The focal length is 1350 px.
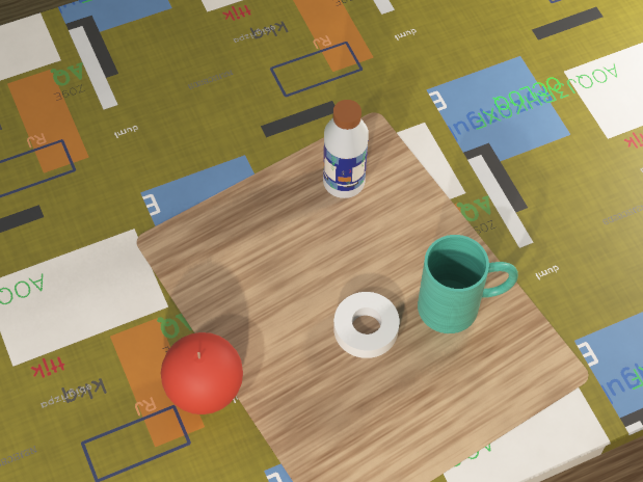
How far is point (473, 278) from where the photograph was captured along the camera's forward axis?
57.12 inches

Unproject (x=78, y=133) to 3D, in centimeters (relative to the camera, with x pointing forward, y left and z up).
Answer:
(157.7, 28.3, 12.5)

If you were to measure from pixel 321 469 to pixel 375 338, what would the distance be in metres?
0.151

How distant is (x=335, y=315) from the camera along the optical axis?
1442 millimetres

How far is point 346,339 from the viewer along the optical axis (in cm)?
142.8

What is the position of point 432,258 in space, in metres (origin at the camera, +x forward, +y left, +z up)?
(1.420, -0.117, -0.018)

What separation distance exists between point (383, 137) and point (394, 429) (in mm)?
364

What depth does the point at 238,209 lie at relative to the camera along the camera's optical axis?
152.8 centimetres

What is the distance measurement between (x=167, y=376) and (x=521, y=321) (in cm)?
38.9

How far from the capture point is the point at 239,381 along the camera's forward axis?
137.3 cm

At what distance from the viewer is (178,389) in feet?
4.435

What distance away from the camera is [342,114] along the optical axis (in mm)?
1426

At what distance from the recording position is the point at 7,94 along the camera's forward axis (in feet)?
5.263

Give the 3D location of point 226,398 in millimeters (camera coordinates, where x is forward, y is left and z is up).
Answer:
(1364, 95, -159)

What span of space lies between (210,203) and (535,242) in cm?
37.0

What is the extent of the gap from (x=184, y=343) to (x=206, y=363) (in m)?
0.034

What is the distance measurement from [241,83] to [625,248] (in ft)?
1.615

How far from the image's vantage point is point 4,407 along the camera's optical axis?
4.617ft
